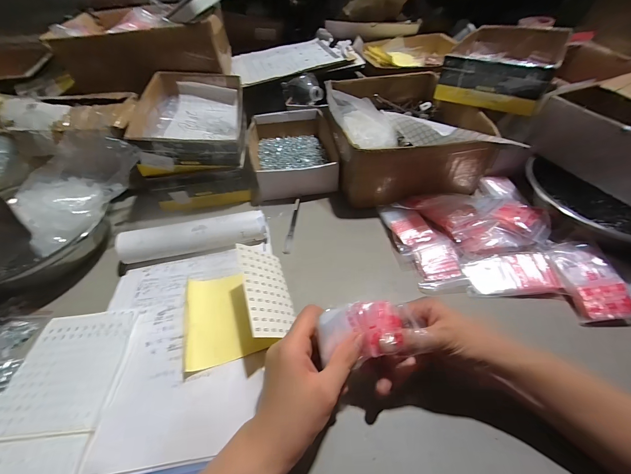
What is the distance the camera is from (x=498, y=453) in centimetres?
27.6

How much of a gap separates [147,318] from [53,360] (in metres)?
0.110

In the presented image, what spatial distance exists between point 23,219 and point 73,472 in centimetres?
34.4

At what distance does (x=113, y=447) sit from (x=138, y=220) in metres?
0.378

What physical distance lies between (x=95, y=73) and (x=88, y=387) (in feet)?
2.053

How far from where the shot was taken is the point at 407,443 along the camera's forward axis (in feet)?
0.903

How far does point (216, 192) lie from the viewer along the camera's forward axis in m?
0.511

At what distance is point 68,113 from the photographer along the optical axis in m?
0.473

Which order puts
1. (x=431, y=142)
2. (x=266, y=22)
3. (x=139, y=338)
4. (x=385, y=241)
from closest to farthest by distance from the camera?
(x=139, y=338) < (x=431, y=142) < (x=385, y=241) < (x=266, y=22)

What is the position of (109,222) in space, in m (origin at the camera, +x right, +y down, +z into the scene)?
(-0.385, -0.028, 0.508)

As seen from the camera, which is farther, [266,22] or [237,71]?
[266,22]

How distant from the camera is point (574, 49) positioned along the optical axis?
2.789 ft

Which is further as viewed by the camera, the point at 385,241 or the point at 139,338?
the point at 385,241

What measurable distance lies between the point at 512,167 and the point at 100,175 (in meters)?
0.773

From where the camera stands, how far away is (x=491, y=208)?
465mm

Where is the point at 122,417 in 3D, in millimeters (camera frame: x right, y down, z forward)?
(-208, 195, 293)

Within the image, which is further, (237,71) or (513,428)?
(237,71)

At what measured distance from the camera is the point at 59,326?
36.3 centimetres

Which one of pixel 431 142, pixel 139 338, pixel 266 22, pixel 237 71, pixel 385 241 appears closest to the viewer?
pixel 139 338

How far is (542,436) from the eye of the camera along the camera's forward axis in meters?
0.268

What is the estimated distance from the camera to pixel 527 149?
513 millimetres

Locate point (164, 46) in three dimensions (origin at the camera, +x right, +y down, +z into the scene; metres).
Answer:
(-0.303, -0.382, 0.545)

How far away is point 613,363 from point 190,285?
2.350 feet
